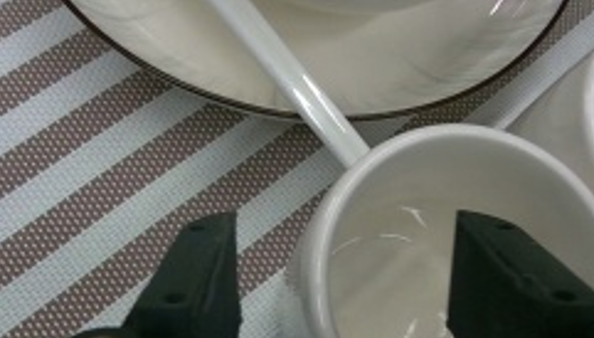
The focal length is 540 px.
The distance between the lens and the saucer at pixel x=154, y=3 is 0.176 m.
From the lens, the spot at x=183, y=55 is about 0.167 m away.
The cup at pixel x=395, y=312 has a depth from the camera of 0.159 m.
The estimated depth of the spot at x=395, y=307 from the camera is 0.159 m.
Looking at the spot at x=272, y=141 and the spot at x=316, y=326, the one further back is the spot at x=272, y=141.
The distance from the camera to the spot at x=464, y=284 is 0.091 m.
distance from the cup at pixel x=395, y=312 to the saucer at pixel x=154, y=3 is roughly 0.123 m
